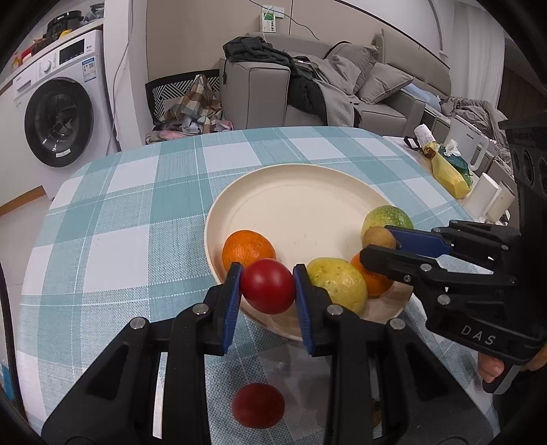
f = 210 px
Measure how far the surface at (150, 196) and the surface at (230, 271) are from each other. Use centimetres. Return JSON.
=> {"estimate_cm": 17.7}
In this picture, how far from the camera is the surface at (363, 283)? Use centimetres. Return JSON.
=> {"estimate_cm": 11.6}
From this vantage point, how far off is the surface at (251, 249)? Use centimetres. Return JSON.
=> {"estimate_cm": 14.0}
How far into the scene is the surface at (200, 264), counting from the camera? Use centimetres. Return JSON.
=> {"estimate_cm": 17.1}
